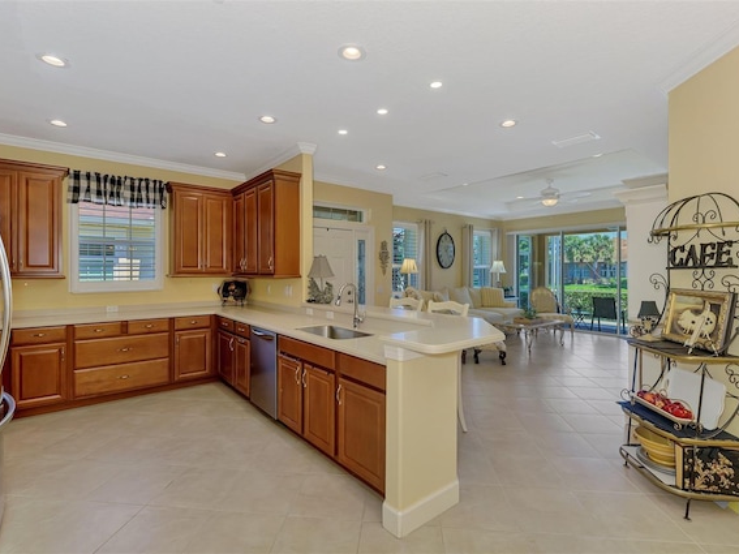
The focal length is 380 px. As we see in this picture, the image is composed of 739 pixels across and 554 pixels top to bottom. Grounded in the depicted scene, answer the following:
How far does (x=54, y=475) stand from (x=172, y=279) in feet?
8.34

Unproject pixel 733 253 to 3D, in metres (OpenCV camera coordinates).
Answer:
(2.04, -0.13, 2.12)

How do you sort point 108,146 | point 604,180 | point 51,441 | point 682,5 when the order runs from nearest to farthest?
1. point 682,5
2. point 51,441
3. point 108,146
4. point 604,180

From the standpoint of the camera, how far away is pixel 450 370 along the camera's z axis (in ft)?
7.18

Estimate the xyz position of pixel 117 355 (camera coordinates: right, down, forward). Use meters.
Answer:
(-2.56, 0.80, 3.83)

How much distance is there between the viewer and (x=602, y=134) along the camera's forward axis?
11.7 feet

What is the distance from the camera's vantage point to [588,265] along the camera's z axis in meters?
8.30

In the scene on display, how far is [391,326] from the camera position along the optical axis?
3022 millimetres

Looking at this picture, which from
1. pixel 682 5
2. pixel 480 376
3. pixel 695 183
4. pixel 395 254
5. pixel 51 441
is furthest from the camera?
pixel 395 254

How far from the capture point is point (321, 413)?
263 cm

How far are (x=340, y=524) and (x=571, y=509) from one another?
1329 millimetres

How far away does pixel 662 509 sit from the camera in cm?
217

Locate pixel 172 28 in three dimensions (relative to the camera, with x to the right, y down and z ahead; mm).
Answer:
(-1042, -1318, 1991)

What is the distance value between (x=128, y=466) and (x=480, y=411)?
2.95 metres

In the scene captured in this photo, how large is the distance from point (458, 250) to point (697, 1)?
686 cm

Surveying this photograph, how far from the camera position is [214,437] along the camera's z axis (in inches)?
122

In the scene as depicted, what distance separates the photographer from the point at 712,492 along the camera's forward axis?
204cm

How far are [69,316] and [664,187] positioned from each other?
555cm

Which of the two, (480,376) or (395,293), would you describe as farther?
(395,293)

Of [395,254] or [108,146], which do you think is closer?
[108,146]

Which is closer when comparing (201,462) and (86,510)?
(86,510)

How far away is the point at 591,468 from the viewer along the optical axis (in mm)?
2606

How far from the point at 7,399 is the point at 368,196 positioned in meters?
4.85
